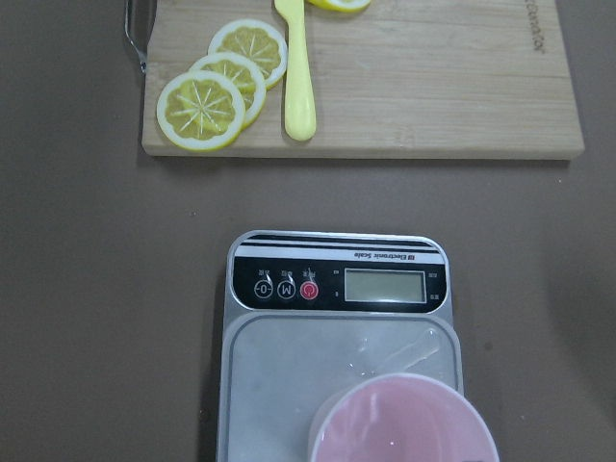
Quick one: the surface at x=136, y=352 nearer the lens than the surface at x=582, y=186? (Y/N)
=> Y
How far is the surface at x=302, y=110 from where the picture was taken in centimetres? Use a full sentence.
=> From the lens, the surface at x=302, y=110 is about 31.1 cm away.
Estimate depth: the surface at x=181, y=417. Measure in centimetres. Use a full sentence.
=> The distance from the camera to the surface at x=181, y=417 comes out to 27.7 cm.
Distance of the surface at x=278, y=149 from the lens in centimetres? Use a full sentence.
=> From the lens, the surface at x=278, y=149 is about 31.5 cm away.
